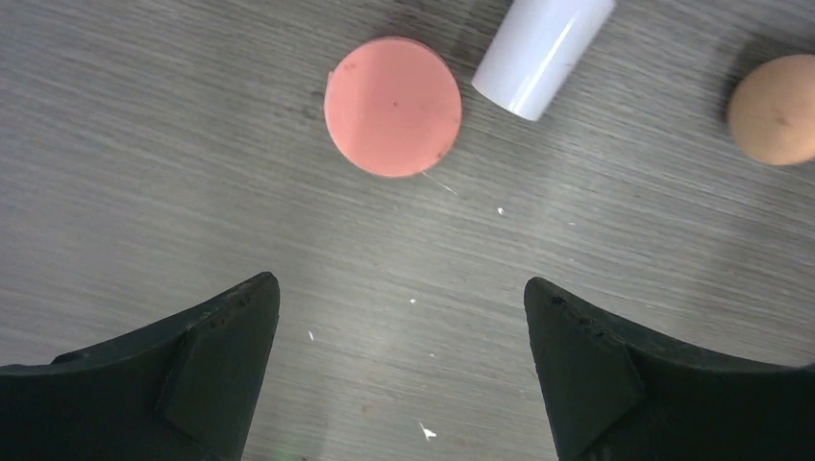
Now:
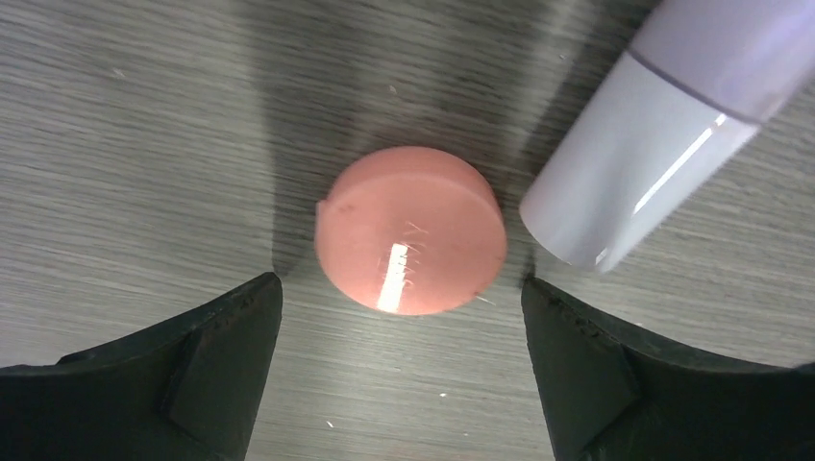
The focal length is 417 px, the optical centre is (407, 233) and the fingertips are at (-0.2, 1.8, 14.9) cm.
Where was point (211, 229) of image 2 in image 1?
[243, 104]
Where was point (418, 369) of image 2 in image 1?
[392, 266]
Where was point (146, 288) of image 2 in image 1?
[179, 162]
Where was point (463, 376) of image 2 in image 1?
[430, 278]
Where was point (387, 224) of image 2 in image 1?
[376, 82]
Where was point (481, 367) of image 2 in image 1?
[445, 267]
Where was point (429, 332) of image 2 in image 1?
[403, 223]
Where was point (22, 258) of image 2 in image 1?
[89, 126]
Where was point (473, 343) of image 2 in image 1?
[439, 238]
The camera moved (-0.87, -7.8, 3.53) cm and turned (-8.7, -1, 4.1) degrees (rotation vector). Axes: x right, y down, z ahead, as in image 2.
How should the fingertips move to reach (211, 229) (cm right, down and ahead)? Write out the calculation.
Same point in image 1: (243, 104)
Lens distortion: small
With the camera's turn undone = (243, 104) rotated by (8.7, 1, -4.1) degrees = (230, 45)
Shift in y = 45 − 229 = -184 px
Pixels from centre = 45 − 233 = -188 px
Depth = (focal length × move down − pixels from centre × move ahead) ÷ shift = (417 × (-7.8) − (-188) × 3.53) ÷ (-184) = (-3252.6 − (-663.64)) ÷ (-184) = -2588.96 ÷ (-184) = 14.1 cm
Right of the camera = (x − centre x) × depth ÷ focal length = (211 − 407) × 14.1 ÷ 417 = -6.6 cm
Down from the camera = (y − centre y) × depth ÷ focal length = (229 − 233) × 14.1 ÷ 417 = -0.1 cm
From the fingertips = (right, down, depth) − fingertips = (-6.6, -0.1, 14.1) − (-0.2, 1.8, 14.9) = (-6.4, -1.9, -0.8) cm
Is that point where the fingertips would close? no
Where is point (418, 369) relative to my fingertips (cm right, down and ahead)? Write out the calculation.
Same point in image 1: (392, 266)
Lens distortion: small
With the camera's turn undone = (392, 266) rotated by (8.7, 1, -4.1) degrees = (399, 203)
Shift in y = 203 − 369 = -166 px
Pixels from centre = 203 − 233 = -30 px
Depth = (focal length × move down − pixels from centre × move ahead) ÷ shift = (417 × (-7.8) − (-30) × 3.53) ÷ (-166) = (-3252.6 − (-105.9)) ÷ (-166) = -3146.7 ÷ (-166) = 19.0 cm
Right of the camera = (x − centre x) × depth ÷ focal length = (418 − 407) × 19.0 ÷ 417 = 0.5 cm
Down from the camera = (y − centre y) × depth ÷ focal length = (369 − 233) × 19.0 ÷ 417 = 6.2 cm
From the fingertips = (right, down, depth) − fingertips = (0.5, 6.2, 19.0) − (-0.2, 1.8, 14.9) = (0.7, 4.4, 4.1) cm
Is that point where the fingertips would close? no
